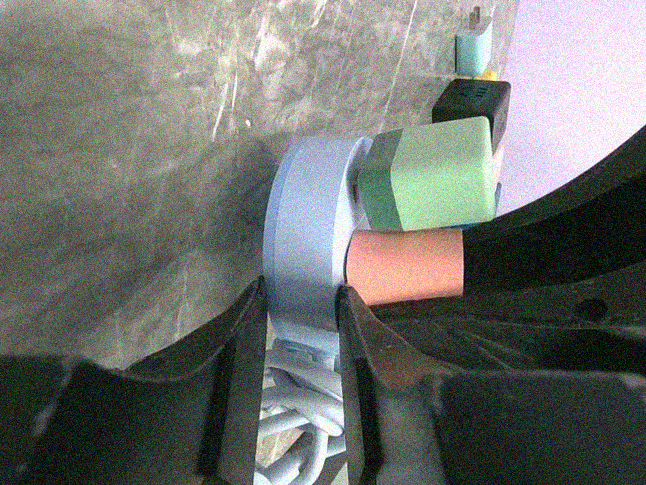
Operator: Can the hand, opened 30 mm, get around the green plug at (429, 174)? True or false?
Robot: false
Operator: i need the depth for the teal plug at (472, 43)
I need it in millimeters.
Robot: It's roughly 383 mm from the lens.
